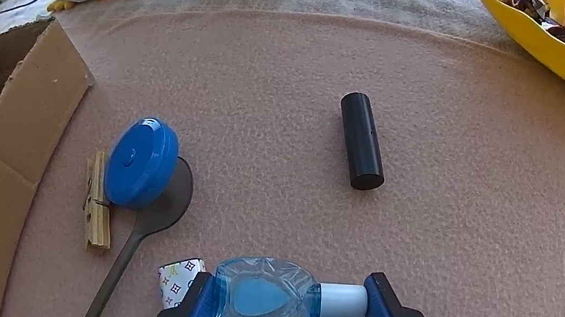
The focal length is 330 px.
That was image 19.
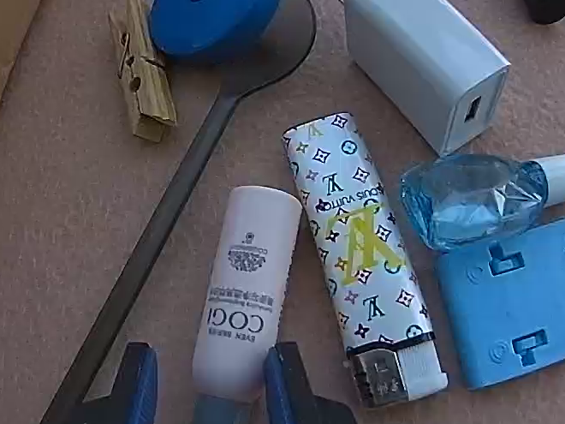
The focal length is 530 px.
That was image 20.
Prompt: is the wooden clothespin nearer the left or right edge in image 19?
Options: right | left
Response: left

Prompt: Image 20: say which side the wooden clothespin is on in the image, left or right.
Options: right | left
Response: left

